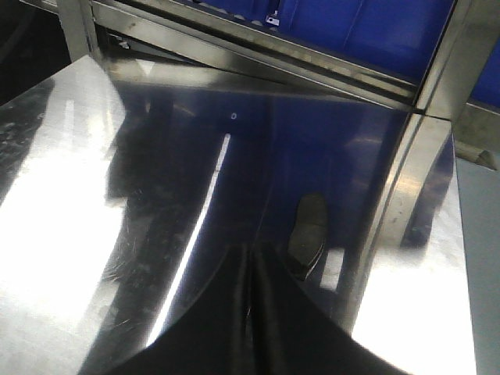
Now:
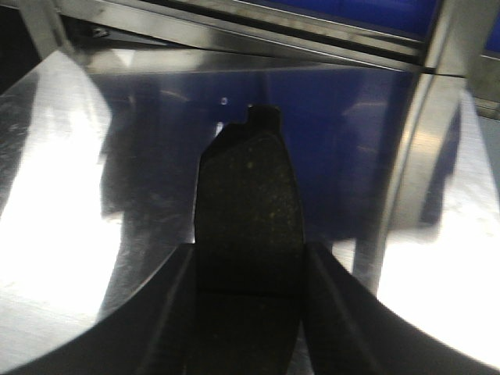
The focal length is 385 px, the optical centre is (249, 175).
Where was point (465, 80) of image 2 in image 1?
[449, 123]
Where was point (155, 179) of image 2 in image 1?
[160, 174]
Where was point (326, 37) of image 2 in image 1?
[331, 71]
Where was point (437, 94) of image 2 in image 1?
[424, 132]
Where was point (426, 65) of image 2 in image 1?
[417, 106]
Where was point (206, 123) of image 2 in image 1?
[214, 133]
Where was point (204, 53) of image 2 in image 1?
[219, 73]
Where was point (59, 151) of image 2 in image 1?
[77, 140]
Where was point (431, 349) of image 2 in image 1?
on the gripper
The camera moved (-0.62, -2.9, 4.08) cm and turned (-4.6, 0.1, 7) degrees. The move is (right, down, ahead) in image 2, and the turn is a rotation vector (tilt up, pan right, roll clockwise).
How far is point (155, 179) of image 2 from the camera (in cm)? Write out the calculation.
Match in image 1: (160, 174)
Lens distortion: small
Without the rotation = (160, 174) rotated by (4.6, -0.1, -7) degrees = (158, 154)
Shift in y = 154 - 179 = -25 px
Pixels from centre = 154 - 175 = -21 px
Depth = (focal length * move down - pixels from centre * move ahead) / shift = (385 * (-2.9) - (-21) * 4.08) / (-25) = (-1116.5 - (-85.68)) / (-25) = -1030.82 / (-25) = 41.2 cm
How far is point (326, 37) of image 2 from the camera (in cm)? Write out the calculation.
Match in image 1: (331, 71)
Lens distortion: small
Without the rotation = (331, 71) rotated by (4.6, -0.1, -7) degrees = (317, 28)
Shift in x = 317 - 326 = -9 px, too small to triangulate
Depth: about 59.3 cm
